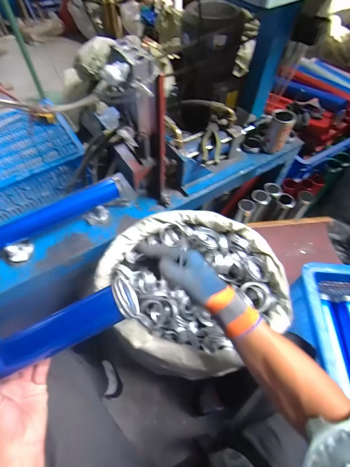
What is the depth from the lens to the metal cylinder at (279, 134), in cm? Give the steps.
Edges: (287, 109), (270, 154)
True span across the view ≈ 14.8 cm
Span in the image = √((287 - 270)² + (154 - 109)²) = 48 px
Focal length ≈ 240 px
Depth = focal length × true span / span in the image = 240 × 14.8 / 48 = 74.0 cm
